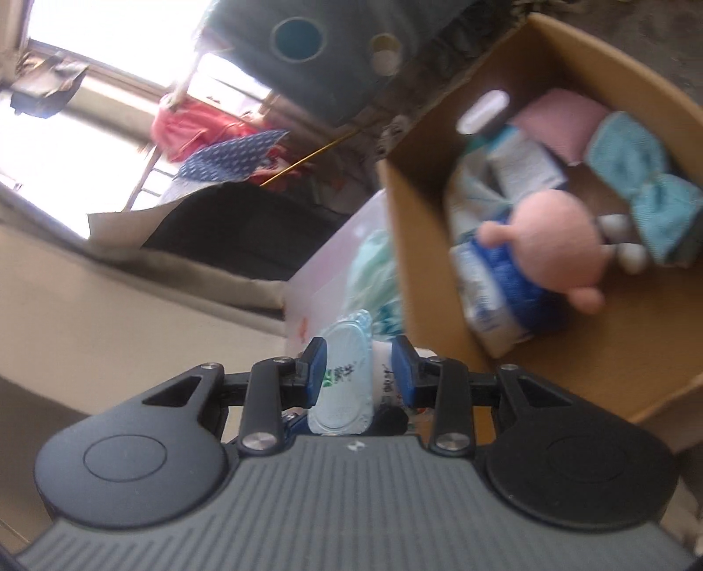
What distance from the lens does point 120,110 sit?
138.3 centimetres

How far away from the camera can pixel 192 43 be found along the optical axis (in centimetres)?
108.2

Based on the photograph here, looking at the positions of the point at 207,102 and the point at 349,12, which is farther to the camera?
the point at 207,102

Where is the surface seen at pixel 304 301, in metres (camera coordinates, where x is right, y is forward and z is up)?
(-0.130, 0.774, -0.075)

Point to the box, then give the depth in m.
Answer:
[422,264], 0.348 m

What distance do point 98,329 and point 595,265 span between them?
0.806 meters

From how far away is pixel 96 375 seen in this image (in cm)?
46.9

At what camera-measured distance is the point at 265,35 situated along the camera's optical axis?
3.470 feet

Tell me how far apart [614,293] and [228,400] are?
1.028ft

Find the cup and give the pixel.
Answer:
[347, 378]

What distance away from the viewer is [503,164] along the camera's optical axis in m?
0.372

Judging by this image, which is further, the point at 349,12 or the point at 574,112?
the point at 349,12

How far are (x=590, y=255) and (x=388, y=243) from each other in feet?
0.793

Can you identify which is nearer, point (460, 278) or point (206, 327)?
point (460, 278)

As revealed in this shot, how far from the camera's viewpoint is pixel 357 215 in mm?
703

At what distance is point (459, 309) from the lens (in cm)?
33.8

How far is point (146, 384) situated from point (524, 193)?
2.389 feet

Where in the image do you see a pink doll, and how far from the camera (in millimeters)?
[553, 246], 236 millimeters

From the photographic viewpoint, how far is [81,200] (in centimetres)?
129.8

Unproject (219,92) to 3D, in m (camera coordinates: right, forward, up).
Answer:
(-0.698, 1.359, 0.887)
